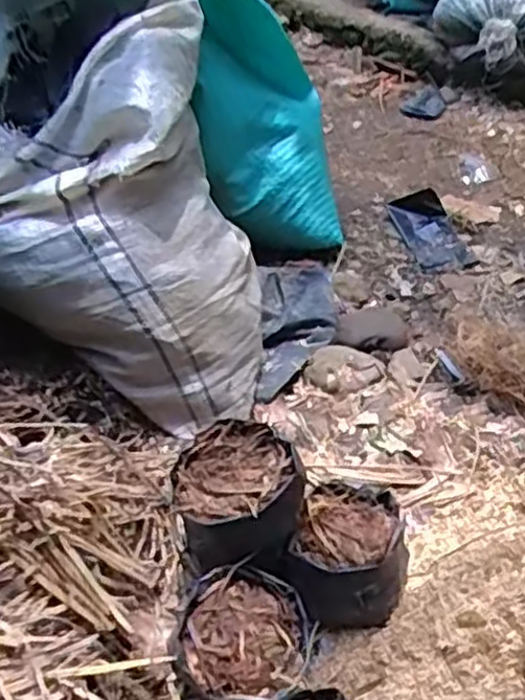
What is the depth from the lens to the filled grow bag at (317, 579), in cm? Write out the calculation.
Opposite edges: (339, 482), (339, 631)
Real size across the view ~ 14.2 cm
Size in pixels = 631 - 482 = 149 px
Focal length ~ 740 px
Distance from the camera = focal length * real size / size in pixels = 740 * 14.2 / 149 = 70.5 cm
